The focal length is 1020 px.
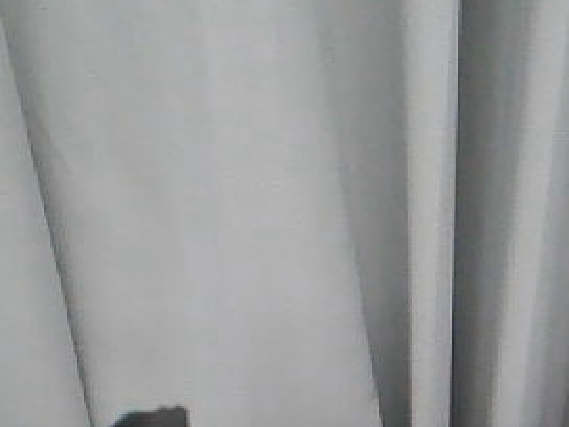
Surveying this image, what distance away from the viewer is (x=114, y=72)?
1.935ft

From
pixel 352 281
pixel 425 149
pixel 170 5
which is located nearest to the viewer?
pixel 170 5

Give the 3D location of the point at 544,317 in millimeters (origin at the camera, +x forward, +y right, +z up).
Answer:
(679, 176, -70)

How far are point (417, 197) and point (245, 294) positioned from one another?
124mm

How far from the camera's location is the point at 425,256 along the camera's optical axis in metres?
0.64

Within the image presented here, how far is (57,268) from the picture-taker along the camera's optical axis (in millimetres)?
634

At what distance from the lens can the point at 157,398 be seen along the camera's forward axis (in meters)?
0.68

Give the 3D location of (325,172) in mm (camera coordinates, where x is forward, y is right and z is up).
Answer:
(611, 24, 24)

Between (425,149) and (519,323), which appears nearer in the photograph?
(425,149)

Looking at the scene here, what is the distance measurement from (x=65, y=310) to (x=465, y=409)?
28.5 cm

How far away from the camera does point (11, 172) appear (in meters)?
0.59

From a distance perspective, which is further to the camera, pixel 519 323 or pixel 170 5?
pixel 519 323

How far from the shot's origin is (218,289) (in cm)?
64.8

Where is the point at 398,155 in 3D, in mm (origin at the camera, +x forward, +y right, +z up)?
(623, 70, 35)

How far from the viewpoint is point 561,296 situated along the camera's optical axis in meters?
0.69

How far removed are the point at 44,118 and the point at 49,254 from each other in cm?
8.1

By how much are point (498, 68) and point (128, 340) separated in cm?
28.9

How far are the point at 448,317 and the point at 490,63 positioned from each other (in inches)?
6.58

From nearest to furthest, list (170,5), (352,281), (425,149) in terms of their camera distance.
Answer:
(170,5)
(425,149)
(352,281)

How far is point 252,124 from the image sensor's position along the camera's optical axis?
0.59 metres

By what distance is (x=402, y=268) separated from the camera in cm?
65.8

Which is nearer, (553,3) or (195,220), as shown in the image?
(553,3)

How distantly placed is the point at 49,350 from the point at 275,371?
0.14 m
